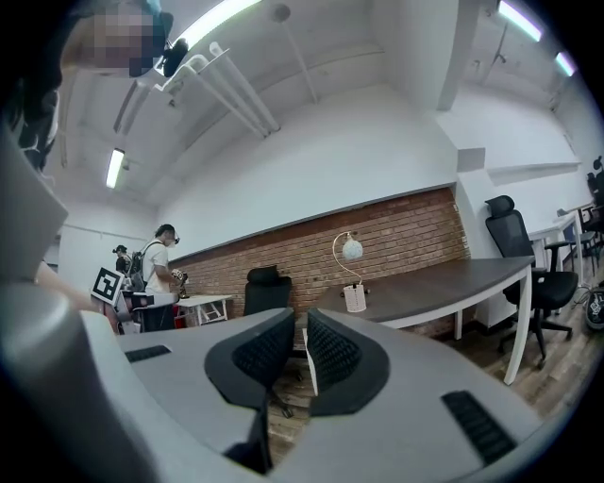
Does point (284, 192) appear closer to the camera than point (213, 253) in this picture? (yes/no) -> yes
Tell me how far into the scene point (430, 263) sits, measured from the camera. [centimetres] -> 99 cm
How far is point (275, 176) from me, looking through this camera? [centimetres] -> 156 cm
